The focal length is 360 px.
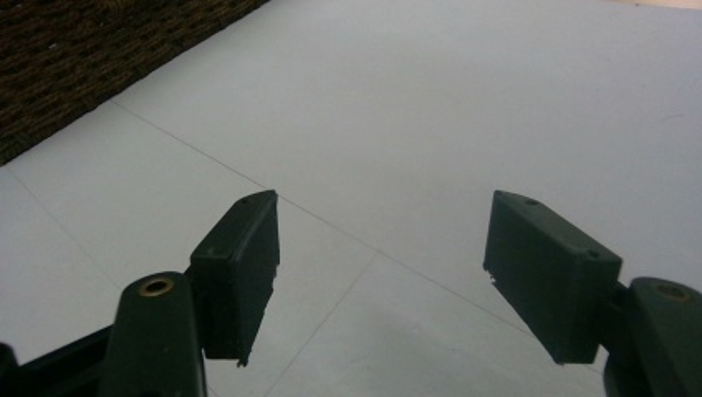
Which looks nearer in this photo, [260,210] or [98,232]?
[260,210]

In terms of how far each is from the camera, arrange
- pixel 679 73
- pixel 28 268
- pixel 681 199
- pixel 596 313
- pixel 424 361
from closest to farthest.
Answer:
pixel 596 313 < pixel 424 361 < pixel 681 199 < pixel 28 268 < pixel 679 73

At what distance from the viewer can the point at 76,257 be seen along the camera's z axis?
8.16 inches

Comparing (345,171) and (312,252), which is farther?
(345,171)

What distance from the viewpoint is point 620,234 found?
0.166 m

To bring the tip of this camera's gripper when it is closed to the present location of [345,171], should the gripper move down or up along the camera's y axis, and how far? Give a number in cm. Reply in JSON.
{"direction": "up", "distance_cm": 2.3}

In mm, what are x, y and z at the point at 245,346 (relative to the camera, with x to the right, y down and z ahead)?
(-21, 31, 74)

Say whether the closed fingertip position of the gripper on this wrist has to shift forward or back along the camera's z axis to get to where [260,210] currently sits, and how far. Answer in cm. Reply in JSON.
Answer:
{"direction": "back", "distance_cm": 2.4}

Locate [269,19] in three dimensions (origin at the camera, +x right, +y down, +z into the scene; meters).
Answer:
(-0.085, -0.187, 0.375)

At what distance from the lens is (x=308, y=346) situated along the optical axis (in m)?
0.155

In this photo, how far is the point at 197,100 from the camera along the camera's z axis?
296mm

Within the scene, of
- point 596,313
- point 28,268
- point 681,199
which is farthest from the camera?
point 28,268

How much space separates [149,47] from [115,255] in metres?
0.218

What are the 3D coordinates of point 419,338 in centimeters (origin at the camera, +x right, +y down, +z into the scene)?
(2.9, 5.9, 15.0)

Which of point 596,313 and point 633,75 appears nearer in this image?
point 596,313

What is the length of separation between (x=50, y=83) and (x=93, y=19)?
62 mm

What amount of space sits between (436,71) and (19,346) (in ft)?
0.979

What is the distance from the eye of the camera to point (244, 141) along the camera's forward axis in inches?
9.92

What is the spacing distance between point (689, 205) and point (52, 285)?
1.080 ft

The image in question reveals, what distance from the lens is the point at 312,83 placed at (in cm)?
28.6

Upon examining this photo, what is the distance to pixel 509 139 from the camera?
21.5cm

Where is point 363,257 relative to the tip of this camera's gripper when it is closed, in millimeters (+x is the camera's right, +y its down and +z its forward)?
(-2, 23, 67)

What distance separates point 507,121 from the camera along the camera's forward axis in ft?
0.738

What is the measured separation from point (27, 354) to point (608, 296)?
23.7 centimetres

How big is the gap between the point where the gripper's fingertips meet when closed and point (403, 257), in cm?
6.9

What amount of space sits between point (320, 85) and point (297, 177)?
98mm

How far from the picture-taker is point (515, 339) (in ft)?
0.472
